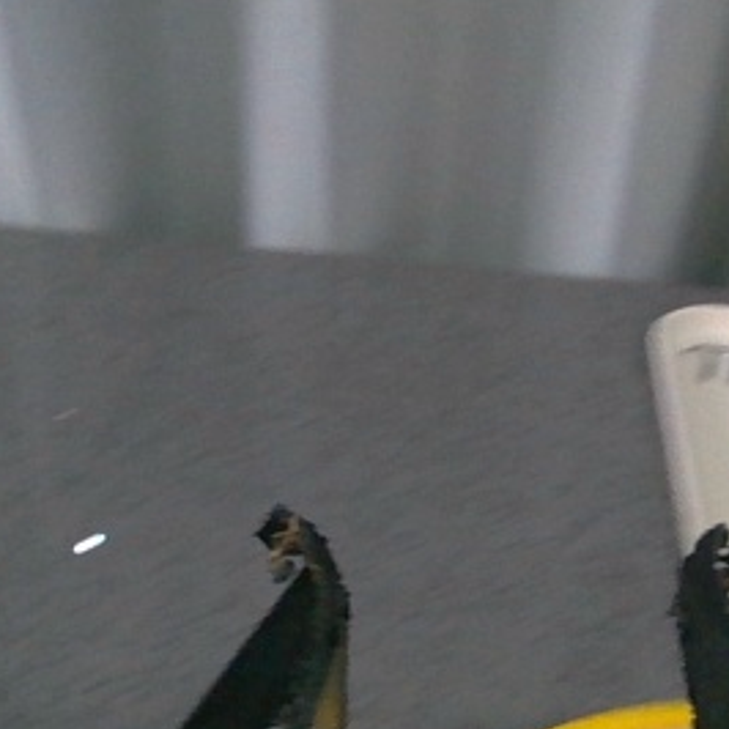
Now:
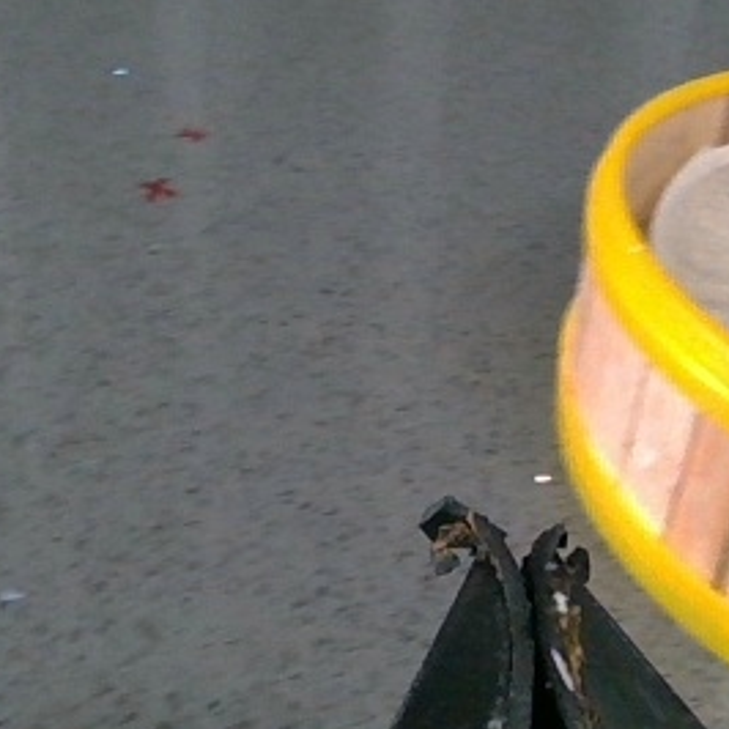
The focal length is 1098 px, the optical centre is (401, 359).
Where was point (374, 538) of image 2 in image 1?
out of view
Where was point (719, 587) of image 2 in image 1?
out of view
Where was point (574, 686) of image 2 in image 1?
on the gripper
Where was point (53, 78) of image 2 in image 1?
out of view
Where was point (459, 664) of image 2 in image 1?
on the gripper
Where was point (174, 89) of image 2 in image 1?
out of view
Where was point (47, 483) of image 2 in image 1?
out of view
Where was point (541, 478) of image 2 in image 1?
out of view
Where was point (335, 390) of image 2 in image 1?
out of view
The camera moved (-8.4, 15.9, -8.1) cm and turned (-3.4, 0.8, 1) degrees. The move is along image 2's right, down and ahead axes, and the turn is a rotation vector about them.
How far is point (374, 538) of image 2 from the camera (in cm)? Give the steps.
Match in image 1: out of view, so can't triangulate
Estimated depth ≈ 25.0 cm
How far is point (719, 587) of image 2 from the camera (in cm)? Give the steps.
Match in image 1: out of view, so can't triangulate
Estimated depth ≈ 22.2 cm
